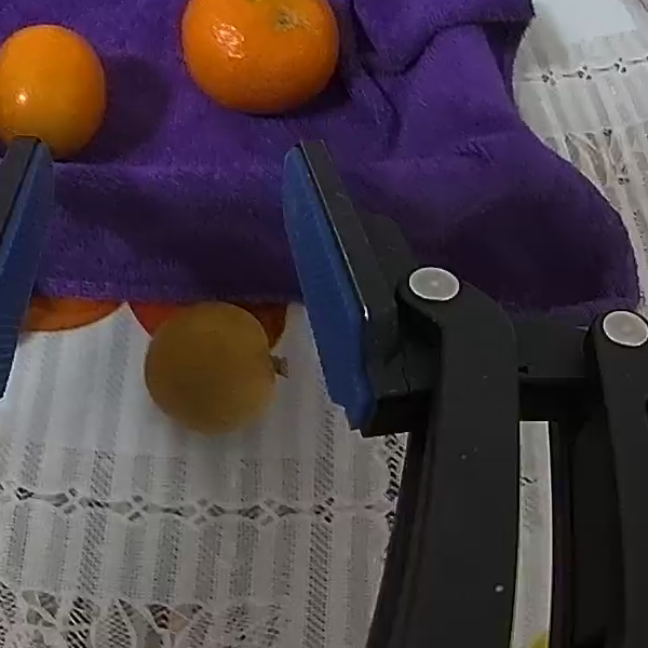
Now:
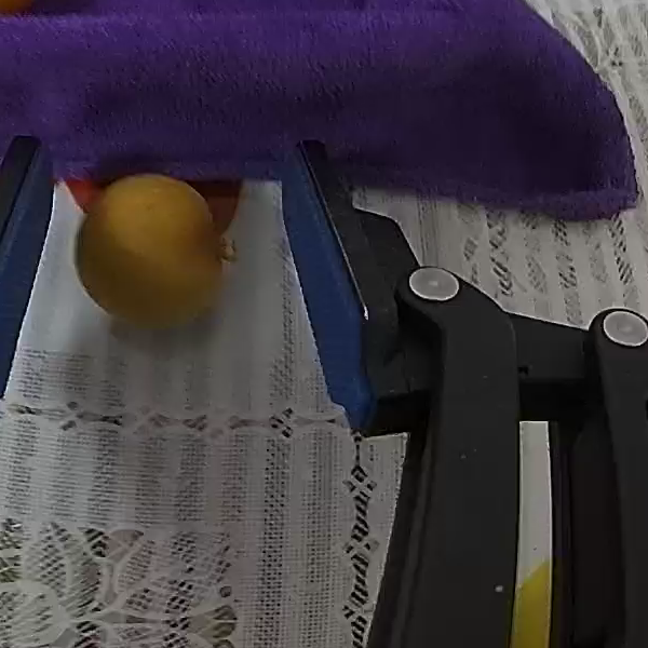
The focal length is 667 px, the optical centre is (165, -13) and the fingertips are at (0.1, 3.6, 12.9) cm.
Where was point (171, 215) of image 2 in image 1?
[234, 339]
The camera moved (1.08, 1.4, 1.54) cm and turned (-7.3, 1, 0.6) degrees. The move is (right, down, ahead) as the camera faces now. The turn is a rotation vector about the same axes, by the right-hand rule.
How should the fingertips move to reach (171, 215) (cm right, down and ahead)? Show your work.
In image 1: (234, 339)
Lens distortion: too large to triangulate
Depth ≈ 10.8 cm
Right of the camera = (x − centre x) × depth / focal length = (171 − 165) × 10.8 / 667 = 0.1 cm
Down from the camera = (y − centre y) × depth / focal length = (215 − (-13)) × 10.8 / 667 = 3.7 cm
From the fingertips = (right, down, depth) − fingertips = (0.1, 3.7, 10.8) − (0.1, 3.6, 12.9) = (0.0, 0.1, -2.1) cm
Would closing now pinch that exact spot? yes
